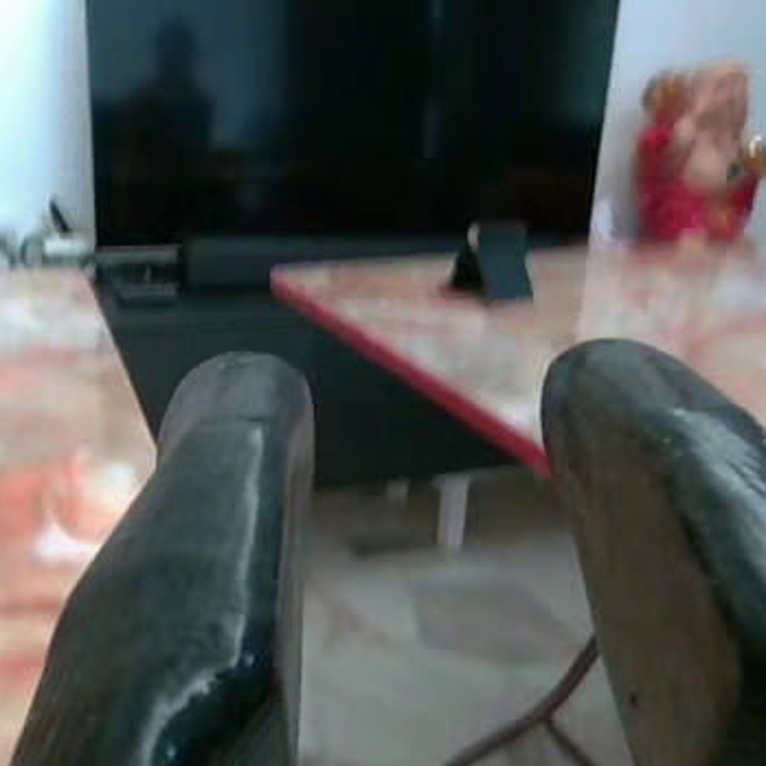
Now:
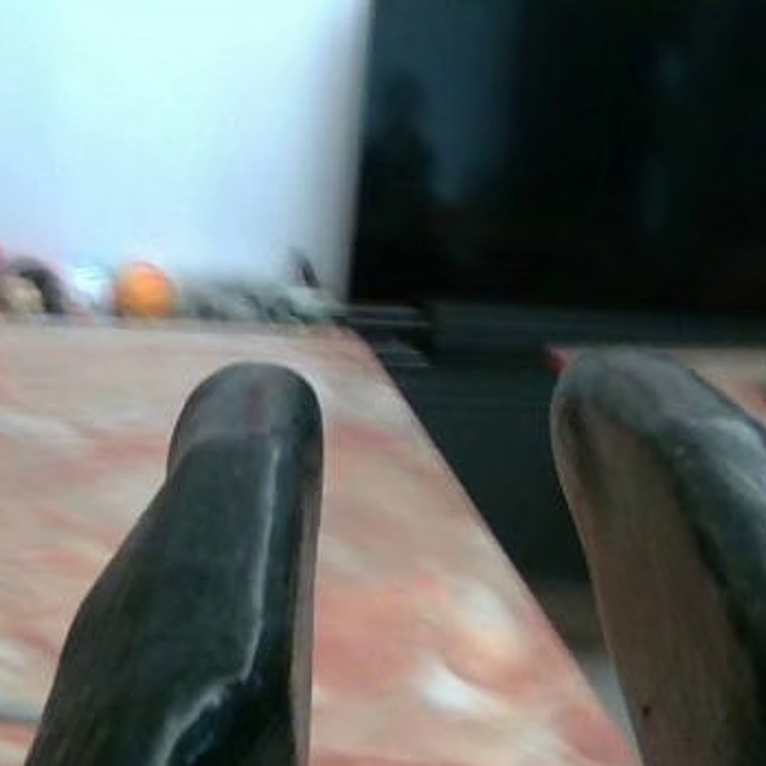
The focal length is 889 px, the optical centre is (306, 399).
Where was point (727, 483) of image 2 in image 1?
on the gripper
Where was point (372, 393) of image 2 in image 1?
[72, 320]
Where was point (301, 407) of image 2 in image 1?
on the gripper
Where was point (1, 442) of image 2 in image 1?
out of view
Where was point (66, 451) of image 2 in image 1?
out of view
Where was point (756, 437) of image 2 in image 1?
on the gripper
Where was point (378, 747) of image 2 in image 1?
out of view
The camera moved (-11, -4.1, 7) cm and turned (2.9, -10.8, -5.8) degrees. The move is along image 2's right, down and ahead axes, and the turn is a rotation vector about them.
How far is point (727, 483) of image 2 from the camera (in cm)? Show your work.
Same point in image 1: it moves with the camera, so can't triangulate
Depth by eye ≈ 6.7 cm
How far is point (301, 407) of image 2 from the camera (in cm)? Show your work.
Same point in image 1: it moves with the camera, so can't triangulate
Depth by eye ≈ 9.2 cm
